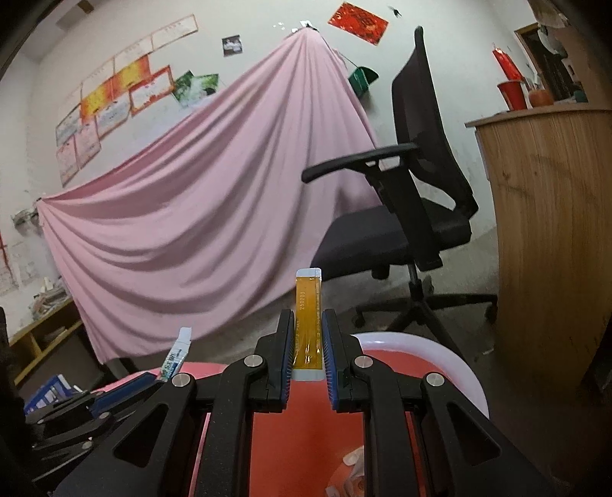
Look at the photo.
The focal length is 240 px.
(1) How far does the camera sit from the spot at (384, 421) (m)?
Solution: 0.050 m.
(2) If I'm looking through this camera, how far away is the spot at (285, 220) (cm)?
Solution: 99.4 cm.
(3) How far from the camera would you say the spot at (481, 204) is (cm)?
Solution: 120.2 cm.
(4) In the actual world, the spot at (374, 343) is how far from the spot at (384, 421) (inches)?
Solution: 9.4 in.
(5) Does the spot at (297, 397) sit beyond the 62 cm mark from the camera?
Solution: No.
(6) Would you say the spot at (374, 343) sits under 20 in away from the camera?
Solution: Yes.
